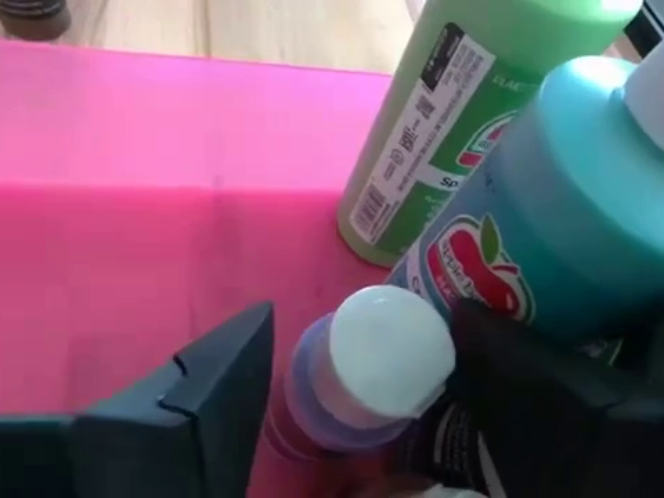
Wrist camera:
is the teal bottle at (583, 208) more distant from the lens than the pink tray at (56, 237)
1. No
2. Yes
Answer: 1. No
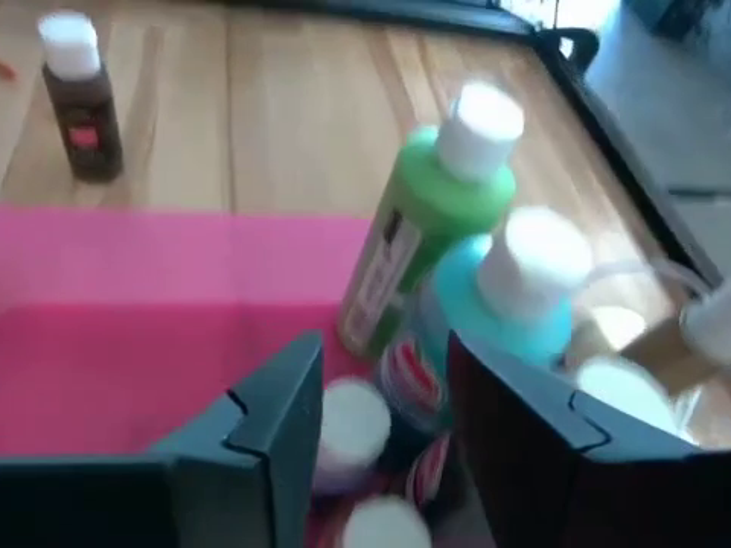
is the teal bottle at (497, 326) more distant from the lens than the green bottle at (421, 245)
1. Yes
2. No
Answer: 2. No
